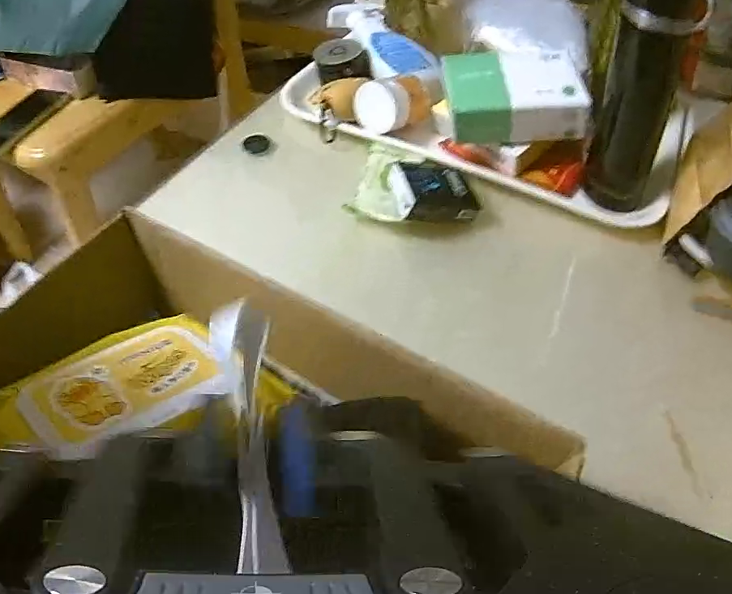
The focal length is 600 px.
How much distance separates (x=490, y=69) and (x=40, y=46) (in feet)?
1.921

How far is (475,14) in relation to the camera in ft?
2.083

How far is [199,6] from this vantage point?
791mm

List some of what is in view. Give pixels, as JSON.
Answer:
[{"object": "white strip", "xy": [252, 390]}]

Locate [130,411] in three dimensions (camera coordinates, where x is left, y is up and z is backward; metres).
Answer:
(0.101, -0.051, -0.247)

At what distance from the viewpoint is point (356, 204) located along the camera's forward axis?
20.89 inches

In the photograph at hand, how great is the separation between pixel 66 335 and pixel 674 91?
493mm

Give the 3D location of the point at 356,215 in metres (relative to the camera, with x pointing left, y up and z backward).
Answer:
(0.008, 0.074, -0.551)

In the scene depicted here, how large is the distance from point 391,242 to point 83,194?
47.1 cm

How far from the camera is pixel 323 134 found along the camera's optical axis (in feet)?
2.009

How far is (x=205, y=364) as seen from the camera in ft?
0.900

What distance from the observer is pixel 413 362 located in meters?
0.249

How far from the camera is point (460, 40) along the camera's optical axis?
629 mm

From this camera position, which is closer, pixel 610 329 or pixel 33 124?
pixel 610 329

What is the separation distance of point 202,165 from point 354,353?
1.335 feet

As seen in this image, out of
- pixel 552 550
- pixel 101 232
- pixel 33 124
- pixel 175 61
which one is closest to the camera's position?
pixel 552 550

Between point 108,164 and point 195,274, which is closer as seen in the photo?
point 195,274

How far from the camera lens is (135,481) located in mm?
74
